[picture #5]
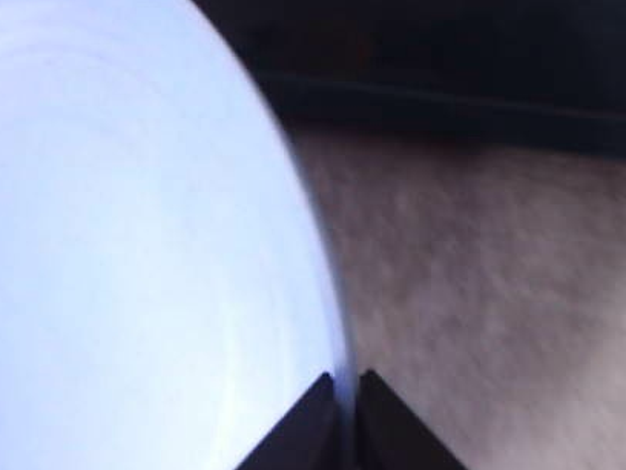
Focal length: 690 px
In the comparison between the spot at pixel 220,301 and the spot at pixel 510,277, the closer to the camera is the spot at pixel 220,301.
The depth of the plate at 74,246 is 16.1cm.
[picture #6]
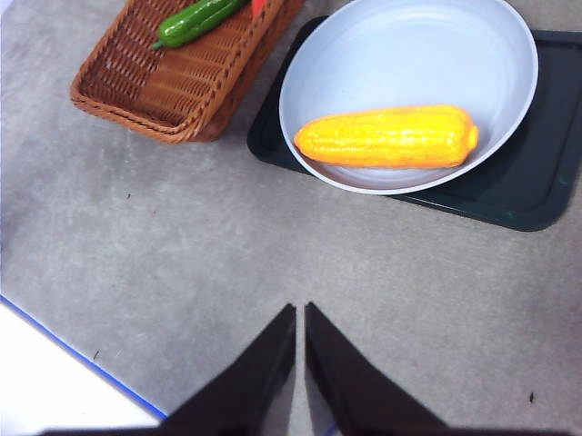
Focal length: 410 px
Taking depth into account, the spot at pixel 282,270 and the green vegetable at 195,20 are 30.8cm apart.
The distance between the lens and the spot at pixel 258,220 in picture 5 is 13.4cm.
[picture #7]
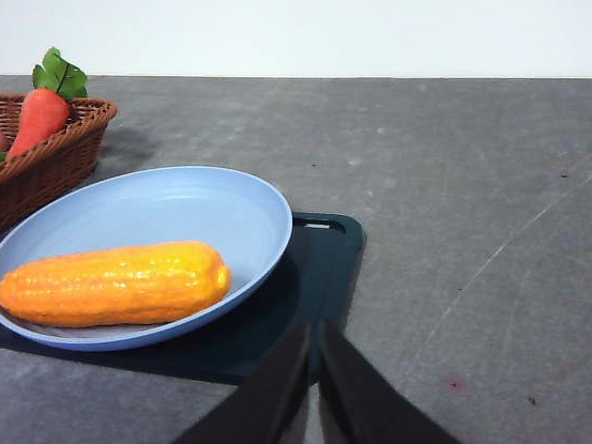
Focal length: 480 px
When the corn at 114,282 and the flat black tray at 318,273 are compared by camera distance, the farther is the flat black tray.
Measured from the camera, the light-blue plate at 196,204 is 40.8cm away.
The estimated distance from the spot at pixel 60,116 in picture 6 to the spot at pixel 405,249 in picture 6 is 47.2cm.
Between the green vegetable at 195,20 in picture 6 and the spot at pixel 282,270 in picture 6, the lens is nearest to the spot at pixel 282,270 in picture 6.
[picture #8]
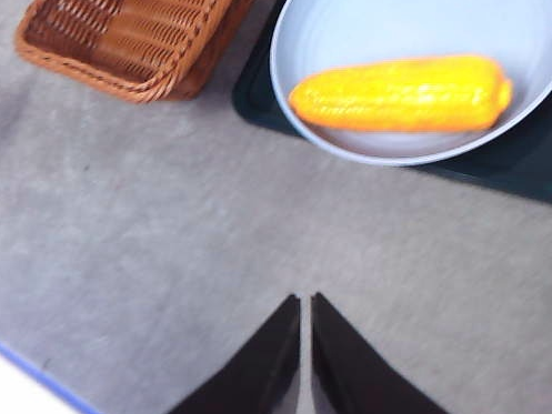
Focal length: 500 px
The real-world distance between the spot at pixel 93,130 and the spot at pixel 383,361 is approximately 41.9cm.
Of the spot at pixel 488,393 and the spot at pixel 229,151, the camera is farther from the spot at pixel 229,151.
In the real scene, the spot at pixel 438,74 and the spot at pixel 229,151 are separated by 17.0cm, point to point.
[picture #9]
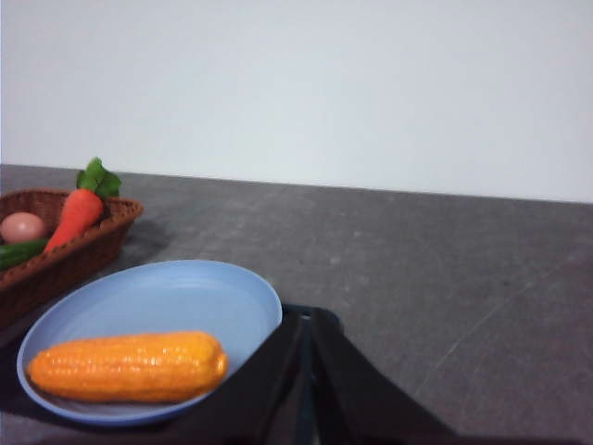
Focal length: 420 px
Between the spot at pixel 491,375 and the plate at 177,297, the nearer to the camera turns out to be the spot at pixel 491,375.
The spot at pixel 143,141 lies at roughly 82.4cm from the camera.
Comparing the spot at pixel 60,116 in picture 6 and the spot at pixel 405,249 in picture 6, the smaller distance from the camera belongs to the spot at pixel 405,249 in picture 6.
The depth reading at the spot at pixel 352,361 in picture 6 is 8.4cm.
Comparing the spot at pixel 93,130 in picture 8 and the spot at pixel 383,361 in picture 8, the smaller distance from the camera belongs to the spot at pixel 383,361 in picture 8.
